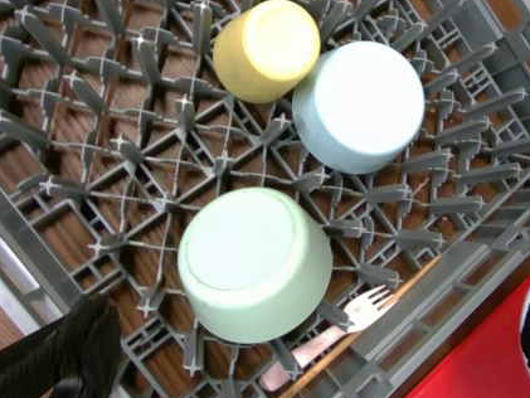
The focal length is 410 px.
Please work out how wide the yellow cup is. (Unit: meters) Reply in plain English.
Measured across, the yellow cup comes to 0.060 m.

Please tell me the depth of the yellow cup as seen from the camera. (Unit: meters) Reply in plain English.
The camera sees the yellow cup at a depth of 0.285 m.

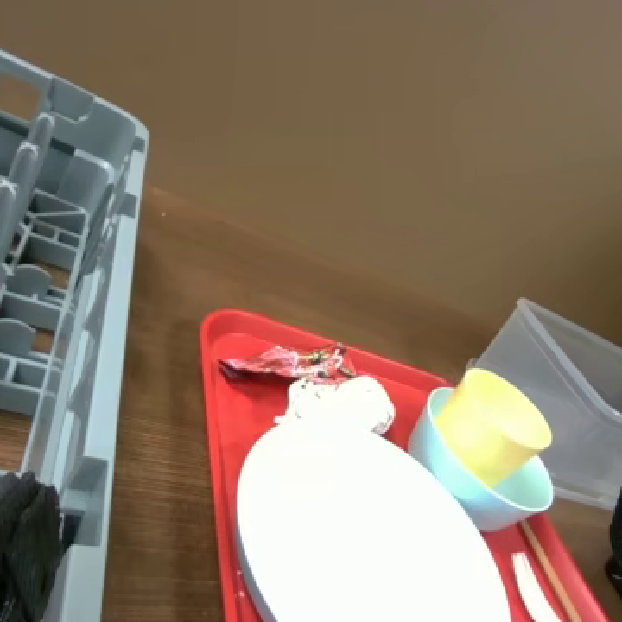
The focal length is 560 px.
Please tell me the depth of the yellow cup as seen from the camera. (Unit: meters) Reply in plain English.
The camera sees the yellow cup at a depth of 0.373 m.

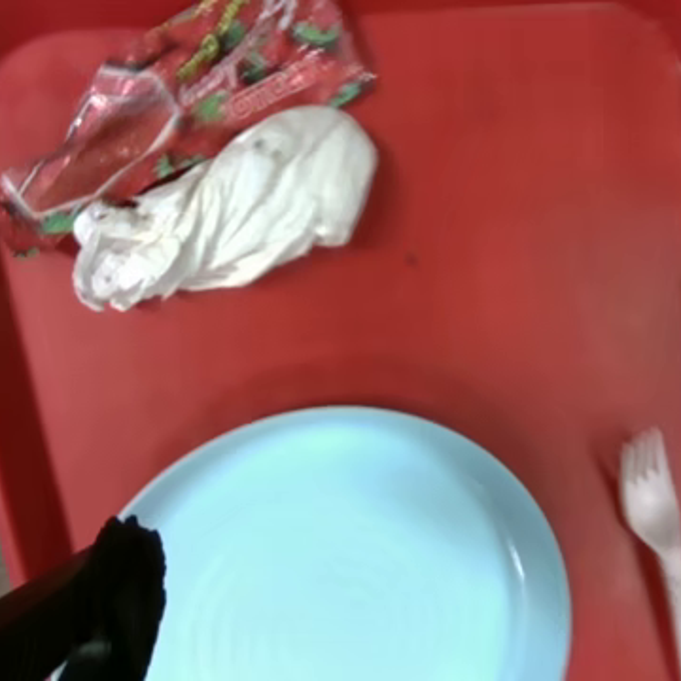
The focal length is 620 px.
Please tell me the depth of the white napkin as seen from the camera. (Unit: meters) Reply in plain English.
The camera sees the white napkin at a depth of 0.202 m.

